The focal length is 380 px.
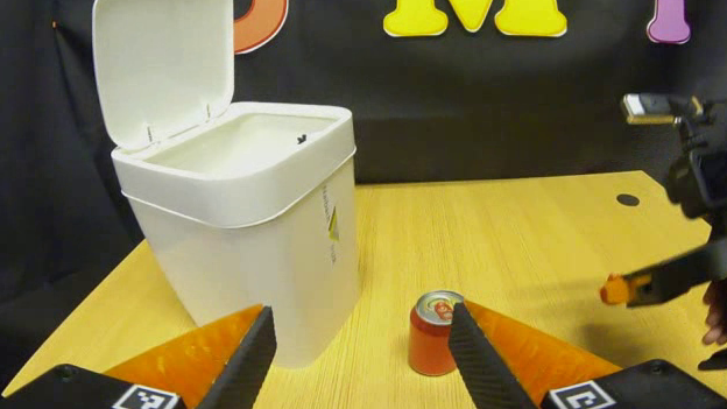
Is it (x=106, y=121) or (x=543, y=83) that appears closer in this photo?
(x=106, y=121)

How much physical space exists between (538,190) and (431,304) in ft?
1.620

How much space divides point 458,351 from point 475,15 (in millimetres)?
621

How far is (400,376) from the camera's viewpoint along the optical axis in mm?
376

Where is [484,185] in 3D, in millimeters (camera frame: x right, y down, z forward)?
(253, -40, 752)

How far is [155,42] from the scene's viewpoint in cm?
30.0

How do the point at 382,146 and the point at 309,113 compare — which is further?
the point at 382,146

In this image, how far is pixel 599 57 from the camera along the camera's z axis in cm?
57.2

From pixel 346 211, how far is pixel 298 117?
0.434 ft

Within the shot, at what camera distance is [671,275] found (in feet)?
0.767

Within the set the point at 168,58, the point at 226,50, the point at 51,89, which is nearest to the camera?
the point at 168,58

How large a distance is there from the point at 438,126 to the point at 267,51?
1.173 feet

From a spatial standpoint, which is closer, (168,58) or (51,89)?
(168,58)

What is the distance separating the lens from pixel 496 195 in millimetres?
715

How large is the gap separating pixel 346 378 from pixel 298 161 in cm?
27.8

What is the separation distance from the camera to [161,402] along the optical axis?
0.231 feet

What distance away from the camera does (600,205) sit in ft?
2.104

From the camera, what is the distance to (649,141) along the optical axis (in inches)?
26.18

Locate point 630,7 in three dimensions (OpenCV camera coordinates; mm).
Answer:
(543, -426, 501)

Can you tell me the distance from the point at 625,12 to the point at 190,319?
38.32 inches

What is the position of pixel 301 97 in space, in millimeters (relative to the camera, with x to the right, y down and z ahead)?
(-115, -220, 647)

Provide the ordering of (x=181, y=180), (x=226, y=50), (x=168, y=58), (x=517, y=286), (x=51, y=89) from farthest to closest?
1. (x=51, y=89)
2. (x=517, y=286)
3. (x=226, y=50)
4. (x=168, y=58)
5. (x=181, y=180)

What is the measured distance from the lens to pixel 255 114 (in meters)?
0.429
